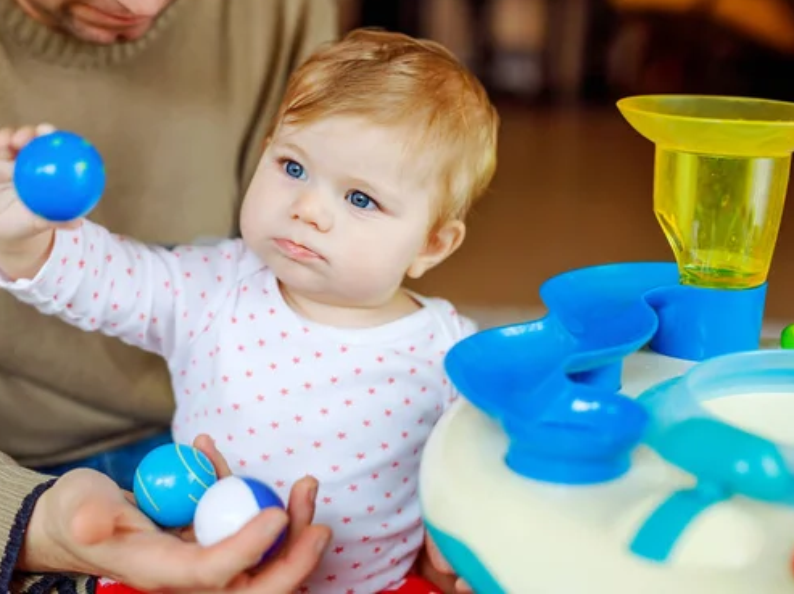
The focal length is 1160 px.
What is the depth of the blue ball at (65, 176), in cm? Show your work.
Edge pixels: (13, 176), (106, 176)
True span ≈ 6.2 cm
Span in the image = 106 − 13 = 93 px
Depth = focal length × true span / span in the image = 1160 × 6.2 / 93 = 77.3 cm
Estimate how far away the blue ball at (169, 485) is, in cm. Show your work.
Edge pixels: (196, 448), (153, 521)
True span ≈ 6.0 cm
Span in the image = √((196 − 153)² + (521 − 448)²) = 85 px
Depth = focal length × true span / span in the image = 1160 × 6.0 / 85 = 81.9 cm
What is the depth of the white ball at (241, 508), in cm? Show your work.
Edge pixels: (194, 533), (283, 534)
True span ≈ 6.0 cm
Span in the image = √((283 − 194)² + (534 − 533)²) = 89 px
Depth = focal length × true span / span in the image = 1160 × 6.0 / 89 = 78.2 cm
